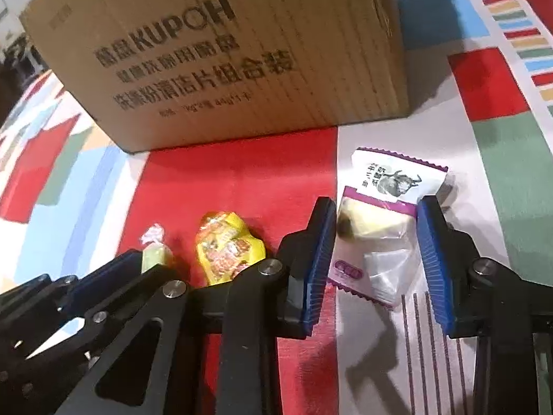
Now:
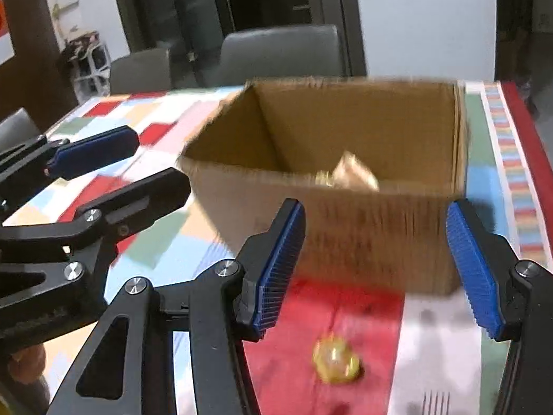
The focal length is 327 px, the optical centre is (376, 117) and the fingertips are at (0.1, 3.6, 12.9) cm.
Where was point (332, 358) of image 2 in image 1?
[218, 249]
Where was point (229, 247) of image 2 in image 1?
[120, 146]
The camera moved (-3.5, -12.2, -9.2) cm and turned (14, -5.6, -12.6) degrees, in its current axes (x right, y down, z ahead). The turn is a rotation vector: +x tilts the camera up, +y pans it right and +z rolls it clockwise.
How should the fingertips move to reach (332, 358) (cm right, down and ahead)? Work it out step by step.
Same point in image 1: (218, 249)
Lens distortion: large, but it mostly cancels out here
Without the rotation = (218, 249) rotated by (-14, 5.6, 12.6) degrees = (203, 304)
Disparity in x = 203 - 332 = -129 px
Pixels from centre = 203 - 376 = -173 px
Depth = (focal length * move right - pixels from centre * move ahead) / disparity = (327 * (-3.5) - (-173) * (-9.2)) / (-129) = (-1144.5 - 1591.6) / (-129) = -2736.1 / (-129) = 21.2 cm
Right of the camera ≈ -3.6 cm
Down from the camera ≈ 19.7 cm
Offset = (right, down, depth) - fingertips = (-3.6, 19.7, 21.2) - (0.1, 3.6, 12.9) = (-3.7, 16.1, 8.3) cm
Between the fingers? no
